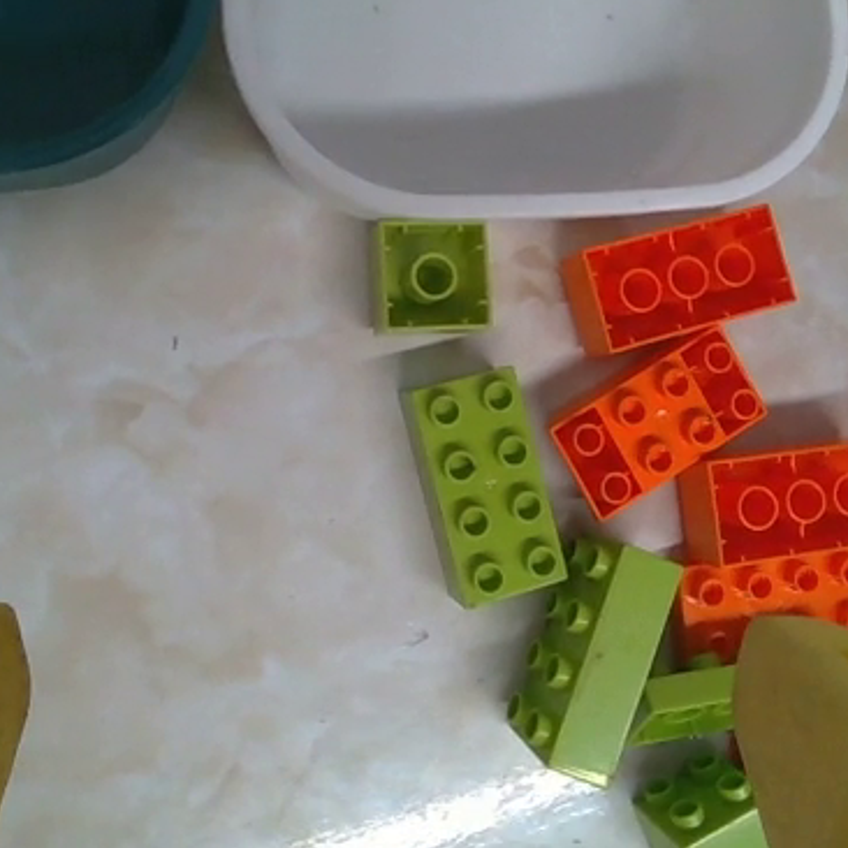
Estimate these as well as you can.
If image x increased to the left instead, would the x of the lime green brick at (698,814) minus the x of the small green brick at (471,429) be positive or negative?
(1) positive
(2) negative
2

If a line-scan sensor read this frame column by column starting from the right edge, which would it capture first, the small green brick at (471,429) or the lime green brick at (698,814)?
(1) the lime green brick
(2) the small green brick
1

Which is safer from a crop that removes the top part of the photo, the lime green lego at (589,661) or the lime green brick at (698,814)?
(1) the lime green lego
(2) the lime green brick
2

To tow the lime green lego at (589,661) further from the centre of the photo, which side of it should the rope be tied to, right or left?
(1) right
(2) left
1

